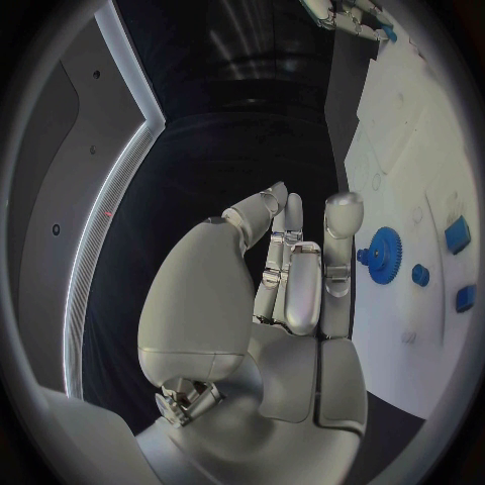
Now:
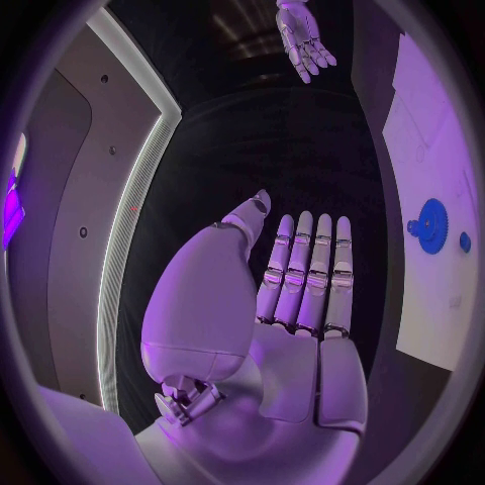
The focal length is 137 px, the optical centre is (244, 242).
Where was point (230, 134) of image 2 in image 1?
[208, 152]
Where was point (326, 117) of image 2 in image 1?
[301, 145]
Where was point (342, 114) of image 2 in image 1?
[316, 143]
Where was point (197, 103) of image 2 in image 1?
[181, 116]
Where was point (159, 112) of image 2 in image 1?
[143, 119]
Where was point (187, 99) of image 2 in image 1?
[172, 110]
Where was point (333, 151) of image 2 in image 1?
[305, 177]
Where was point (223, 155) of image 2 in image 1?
[199, 171]
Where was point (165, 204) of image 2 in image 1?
[138, 213]
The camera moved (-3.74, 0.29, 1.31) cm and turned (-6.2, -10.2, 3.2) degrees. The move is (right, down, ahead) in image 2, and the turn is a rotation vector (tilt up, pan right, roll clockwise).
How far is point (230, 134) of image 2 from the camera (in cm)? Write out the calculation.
Same point in image 1: (208, 152)
Lens distortion: too large to triangulate
Depth by eye ≈ 84.3 cm
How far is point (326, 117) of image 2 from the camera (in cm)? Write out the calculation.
Same point in image 1: (301, 145)
Lens distortion: too large to triangulate
Depth by eye ≈ 59.6 cm
